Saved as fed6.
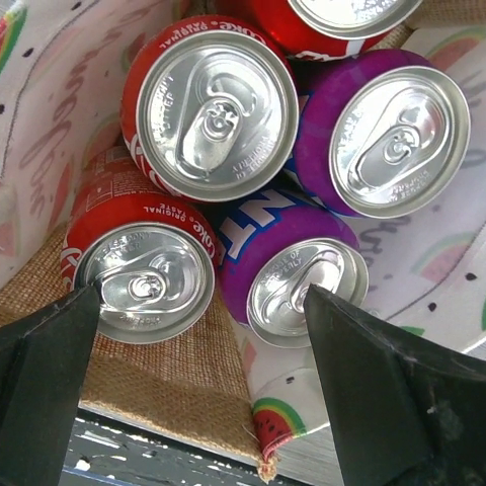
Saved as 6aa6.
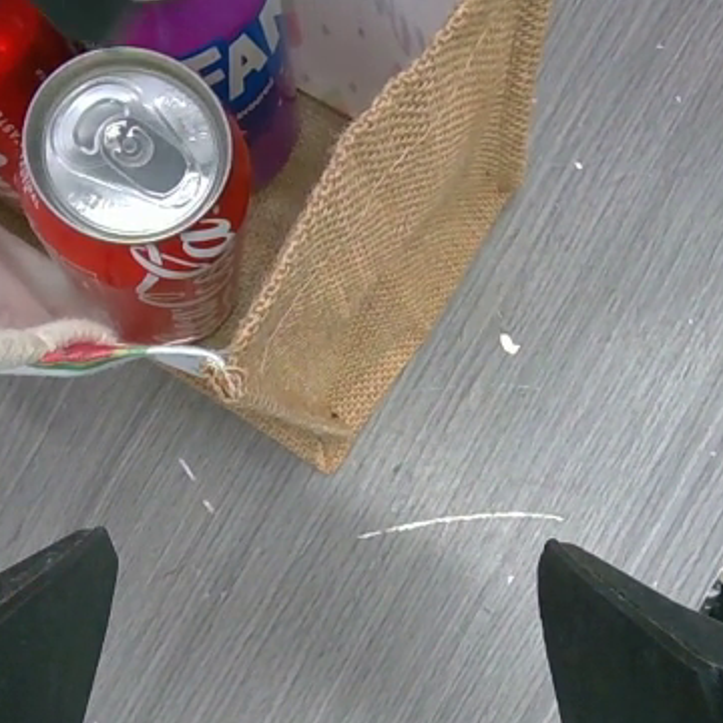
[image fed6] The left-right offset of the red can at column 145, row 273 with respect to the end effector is 0.8 inches left.
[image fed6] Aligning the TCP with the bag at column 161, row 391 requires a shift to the left.
